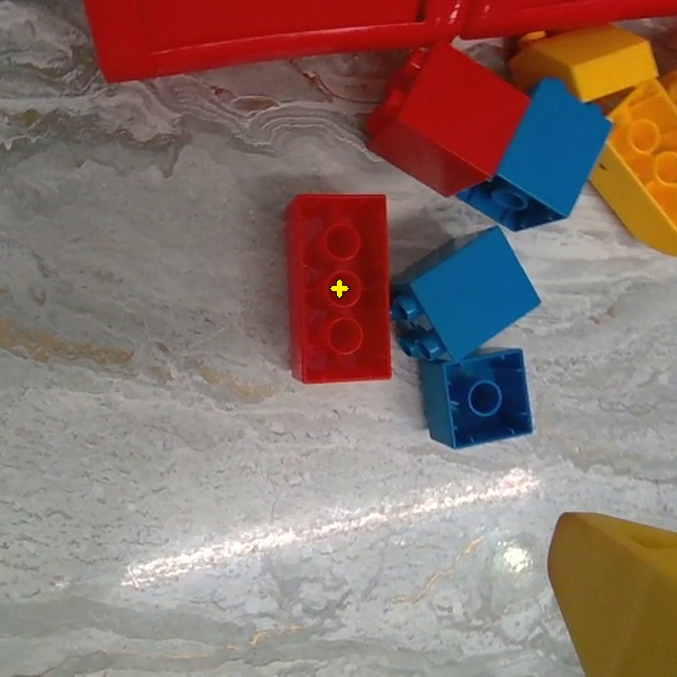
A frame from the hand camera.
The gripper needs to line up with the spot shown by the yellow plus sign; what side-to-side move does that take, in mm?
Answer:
right by 24
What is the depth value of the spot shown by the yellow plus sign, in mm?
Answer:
192
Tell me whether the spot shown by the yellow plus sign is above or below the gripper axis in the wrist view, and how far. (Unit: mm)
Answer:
up by 5
